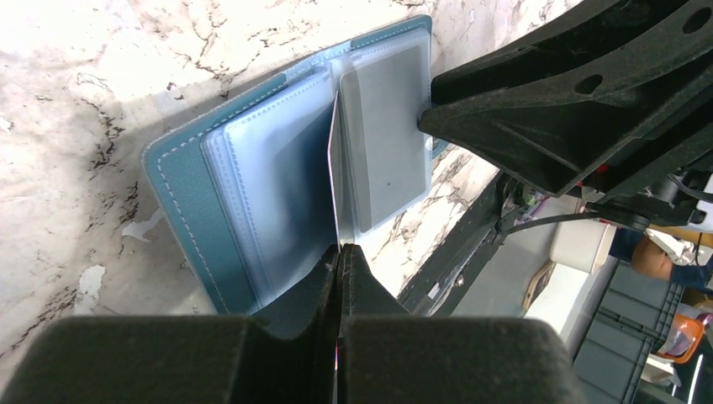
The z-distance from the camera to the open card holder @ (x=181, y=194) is 10.6 centimeters.
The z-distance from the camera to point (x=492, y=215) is 39.0 centimeters.
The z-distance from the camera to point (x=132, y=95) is 10.1 centimeters.
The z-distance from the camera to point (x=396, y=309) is 8.3 centimeters.
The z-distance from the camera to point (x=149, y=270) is 12.3 centimeters.
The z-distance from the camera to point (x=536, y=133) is 16.9 centimeters.
